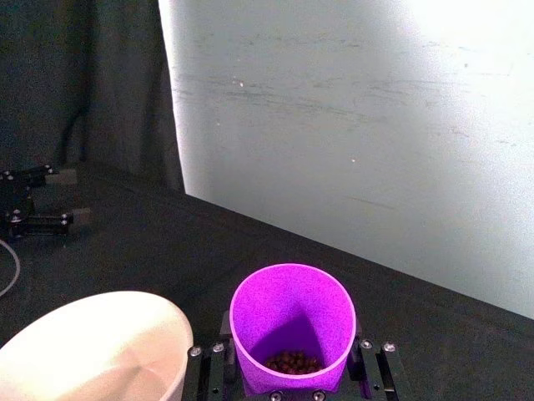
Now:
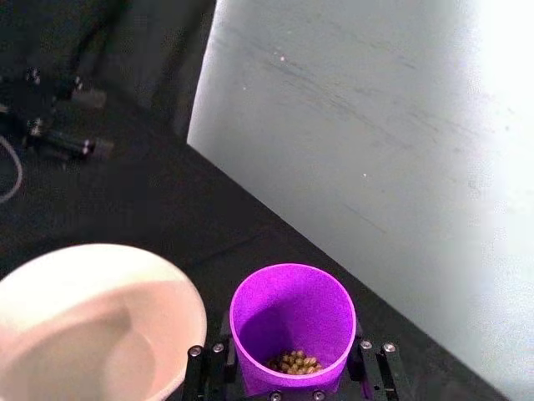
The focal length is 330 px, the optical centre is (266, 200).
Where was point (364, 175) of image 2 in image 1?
[352, 161]
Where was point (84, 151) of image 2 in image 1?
[63, 224]
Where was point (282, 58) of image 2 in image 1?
[241, 85]
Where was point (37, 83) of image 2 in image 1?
[10, 180]
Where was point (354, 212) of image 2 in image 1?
[357, 200]
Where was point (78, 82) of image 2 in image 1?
[49, 167]
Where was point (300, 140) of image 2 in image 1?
[284, 151]
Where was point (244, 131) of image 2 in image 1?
[233, 162]
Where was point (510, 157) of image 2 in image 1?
[480, 91]
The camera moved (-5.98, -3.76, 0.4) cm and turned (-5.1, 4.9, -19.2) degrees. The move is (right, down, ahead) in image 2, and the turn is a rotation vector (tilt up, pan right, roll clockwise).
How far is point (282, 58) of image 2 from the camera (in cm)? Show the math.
In image 1: (241, 85)
Lens distortion: small
Corrected for the turn = (241, 85) rotated by (5.1, -4.9, 19.2) degrees = (258, 44)
Disparity in x = 258 - 282 = -24 px
Pixels from centre = 258 - 266 = -8 px
Depth = (focal length * move right - pixels from centre * move ahead) / disparity = (330 * (-5.98) - (-8) * 0.4) / (-24) = (-1973.4 - (-3.2)) / (-24) = -1970.2 / (-24) = 82.1 cm
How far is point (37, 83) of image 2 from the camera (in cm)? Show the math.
In image 1: (10, 180)
Lens distortion: small
Corrected for the turn = (10, 180) rotated by (5.1, -4.9, 19.2) degrees = (-16, 52)
Disparity in x = -16 - 37 = -53 px
Pixels from centre = -16 - 266 = -282 px
Depth = (focal length * move right - pixels from centre * move ahead) / disparity = (330 * (-5.98) - (-282) * 0.4) / (-53) = (-1973.4 - (-112.8)) / (-53) = -1860.6 / (-53) = 35.1 cm
